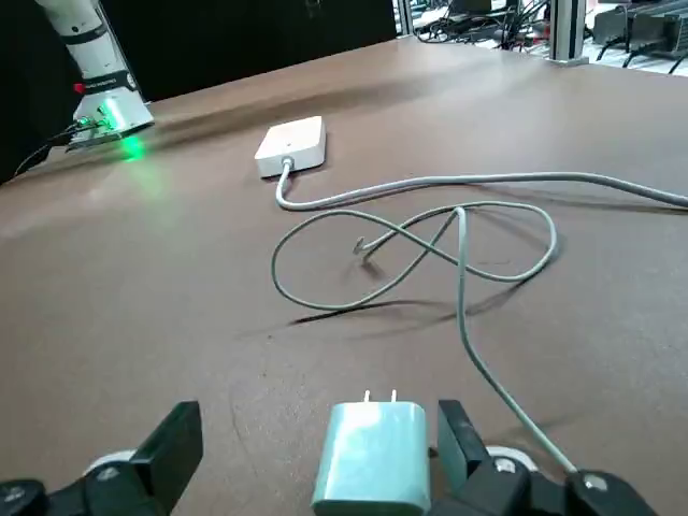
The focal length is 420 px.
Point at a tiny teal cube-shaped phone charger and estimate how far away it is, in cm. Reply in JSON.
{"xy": [373, 472], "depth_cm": 15.3}
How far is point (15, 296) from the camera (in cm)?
40.8
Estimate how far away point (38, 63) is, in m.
1.08
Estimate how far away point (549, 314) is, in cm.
23.3
